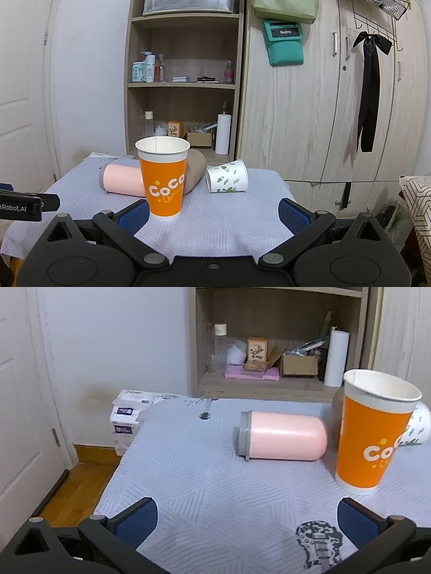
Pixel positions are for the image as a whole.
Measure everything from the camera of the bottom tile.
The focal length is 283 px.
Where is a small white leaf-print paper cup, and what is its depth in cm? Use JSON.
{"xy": [418, 426], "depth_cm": 39.4}
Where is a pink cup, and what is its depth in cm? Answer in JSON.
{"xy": [284, 436], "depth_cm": 35.7}
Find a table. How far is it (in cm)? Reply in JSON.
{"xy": [226, 496], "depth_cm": 31.8}
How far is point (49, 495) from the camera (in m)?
1.242
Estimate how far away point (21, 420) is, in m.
1.032
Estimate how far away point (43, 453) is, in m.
1.211
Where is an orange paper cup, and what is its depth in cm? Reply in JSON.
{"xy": [372, 436], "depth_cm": 27.6}
